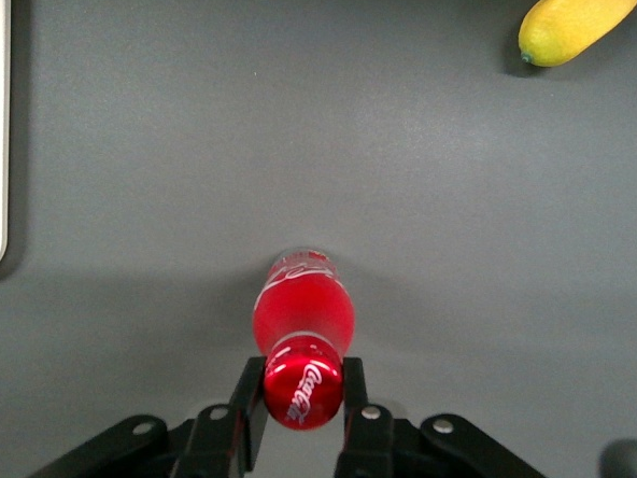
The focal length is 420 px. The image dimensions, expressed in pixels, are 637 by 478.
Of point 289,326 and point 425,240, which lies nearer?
point 289,326

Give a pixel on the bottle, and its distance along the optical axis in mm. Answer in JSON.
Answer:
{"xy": [305, 307], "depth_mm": 176}

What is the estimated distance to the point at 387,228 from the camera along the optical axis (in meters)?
0.315

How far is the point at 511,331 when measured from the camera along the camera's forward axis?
32.9cm

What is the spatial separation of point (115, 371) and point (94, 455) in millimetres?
251

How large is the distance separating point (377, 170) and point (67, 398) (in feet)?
0.957

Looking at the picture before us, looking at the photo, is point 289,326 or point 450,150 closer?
point 289,326

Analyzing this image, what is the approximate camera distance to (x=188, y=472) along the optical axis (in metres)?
0.079

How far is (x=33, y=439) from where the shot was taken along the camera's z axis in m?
0.318

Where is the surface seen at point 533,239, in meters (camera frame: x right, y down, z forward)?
(0.169, 0.000, 0.322)

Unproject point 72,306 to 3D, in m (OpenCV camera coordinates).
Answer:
(-0.182, 0.050, 0.309)

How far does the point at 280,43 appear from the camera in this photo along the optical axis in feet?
0.971

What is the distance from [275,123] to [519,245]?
210 millimetres

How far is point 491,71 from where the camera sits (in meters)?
0.306

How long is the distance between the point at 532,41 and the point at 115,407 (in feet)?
1.327

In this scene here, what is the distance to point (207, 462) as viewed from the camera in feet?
0.272

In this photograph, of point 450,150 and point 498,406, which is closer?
point 450,150

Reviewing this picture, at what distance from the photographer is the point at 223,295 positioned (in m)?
0.313
